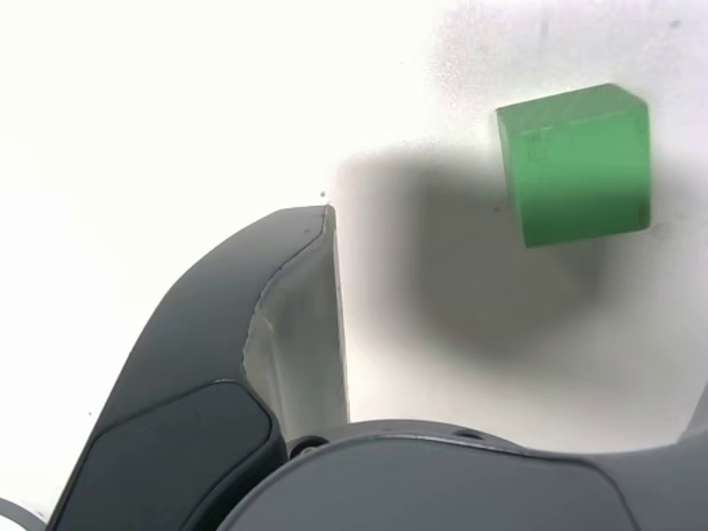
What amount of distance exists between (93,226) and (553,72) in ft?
0.690

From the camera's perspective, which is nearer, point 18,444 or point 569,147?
point 569,147

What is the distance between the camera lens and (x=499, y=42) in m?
0.187

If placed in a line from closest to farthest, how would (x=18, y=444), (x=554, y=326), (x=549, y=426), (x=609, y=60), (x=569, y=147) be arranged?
(x=569, y=147) → (x=609, y=60) → (x=554, y=326) → (x=549, y=426) → (x=18, y=444)

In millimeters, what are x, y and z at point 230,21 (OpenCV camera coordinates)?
(-46, -92, 197)

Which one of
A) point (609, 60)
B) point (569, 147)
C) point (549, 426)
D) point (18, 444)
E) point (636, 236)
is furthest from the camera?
point (18, 444)

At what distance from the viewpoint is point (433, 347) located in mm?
251

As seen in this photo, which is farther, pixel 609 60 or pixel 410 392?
pixel 410 392

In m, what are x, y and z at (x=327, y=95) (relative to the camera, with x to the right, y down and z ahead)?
(-0.010, -0.065, 0.204)

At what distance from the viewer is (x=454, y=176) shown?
0.695 ft

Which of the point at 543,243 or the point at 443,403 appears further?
the point at 443,403

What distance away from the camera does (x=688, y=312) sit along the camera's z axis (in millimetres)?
223

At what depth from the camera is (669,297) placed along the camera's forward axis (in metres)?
0.222

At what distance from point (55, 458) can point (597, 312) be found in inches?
13.14

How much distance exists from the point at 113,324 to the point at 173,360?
222 mm

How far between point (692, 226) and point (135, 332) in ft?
0.850

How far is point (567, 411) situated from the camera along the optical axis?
256mm

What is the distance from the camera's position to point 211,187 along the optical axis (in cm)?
23.0

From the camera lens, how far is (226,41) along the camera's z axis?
0.201 meters

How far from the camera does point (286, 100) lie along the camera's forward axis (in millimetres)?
208

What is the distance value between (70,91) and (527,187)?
0.620ft

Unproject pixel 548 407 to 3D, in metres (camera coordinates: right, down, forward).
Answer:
(0.092, 0.068, 0.257)

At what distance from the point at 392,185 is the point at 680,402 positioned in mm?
163
